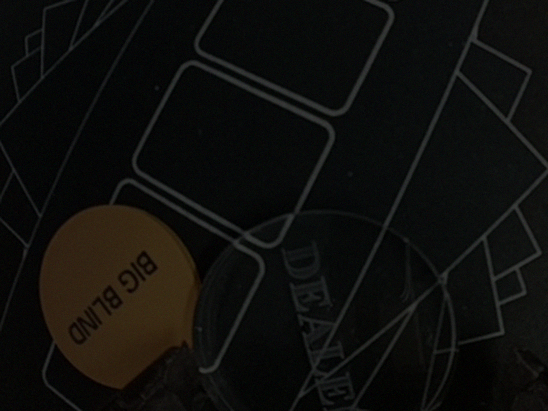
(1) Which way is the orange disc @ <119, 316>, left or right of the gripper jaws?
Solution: Left
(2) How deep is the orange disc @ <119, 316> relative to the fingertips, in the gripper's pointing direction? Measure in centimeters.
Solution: Approx. 1.0 cm
